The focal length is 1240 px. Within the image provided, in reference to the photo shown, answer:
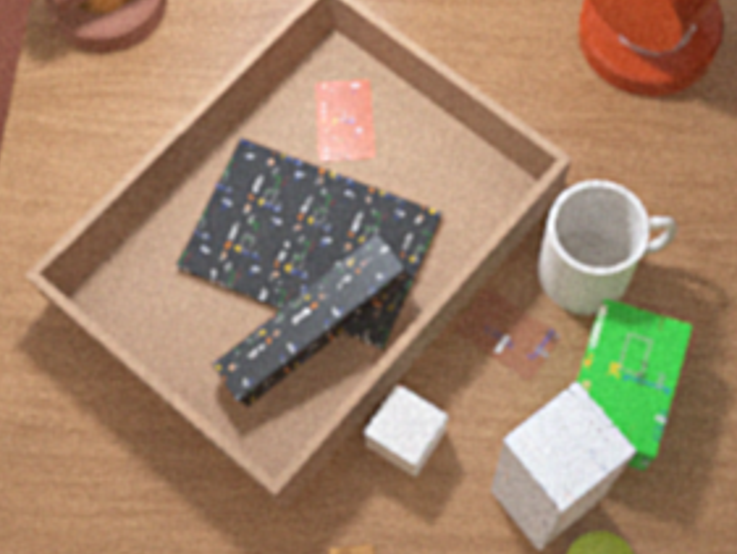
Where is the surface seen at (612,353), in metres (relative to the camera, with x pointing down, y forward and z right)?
(0.066, 1.077, 0.212)

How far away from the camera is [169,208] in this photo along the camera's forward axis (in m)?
1.206

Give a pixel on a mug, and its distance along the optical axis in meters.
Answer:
(596, 240), 1.174 meters

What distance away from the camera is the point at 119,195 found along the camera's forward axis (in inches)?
44.75

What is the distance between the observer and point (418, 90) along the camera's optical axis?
1.235m

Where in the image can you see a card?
(507, 334)

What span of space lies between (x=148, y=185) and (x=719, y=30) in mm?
575

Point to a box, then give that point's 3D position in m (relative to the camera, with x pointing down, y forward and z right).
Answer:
(633,374), at (0.084, 1.069, 0.229)

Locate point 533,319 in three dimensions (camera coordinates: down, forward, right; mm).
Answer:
(39, 1154, 154)

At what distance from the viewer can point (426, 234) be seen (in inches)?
46.21

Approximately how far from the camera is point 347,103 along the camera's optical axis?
1.236 metres

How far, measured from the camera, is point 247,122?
1.234m

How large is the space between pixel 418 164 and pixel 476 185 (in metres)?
0.060

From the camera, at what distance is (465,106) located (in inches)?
46.56

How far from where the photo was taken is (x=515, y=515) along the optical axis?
1.075m

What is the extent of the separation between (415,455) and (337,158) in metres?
0.316
